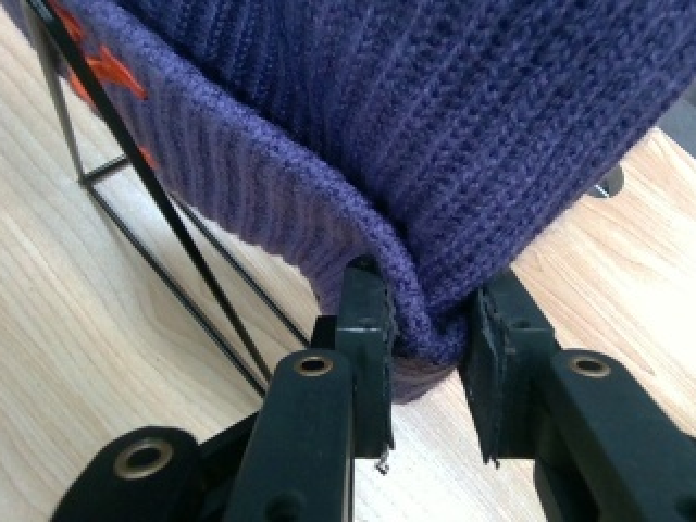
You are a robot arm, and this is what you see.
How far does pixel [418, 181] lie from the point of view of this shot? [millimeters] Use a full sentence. The camera sees pixel [418, 181] at a depth of 72mm.
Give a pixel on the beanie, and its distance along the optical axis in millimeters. [436, 120], 66mm
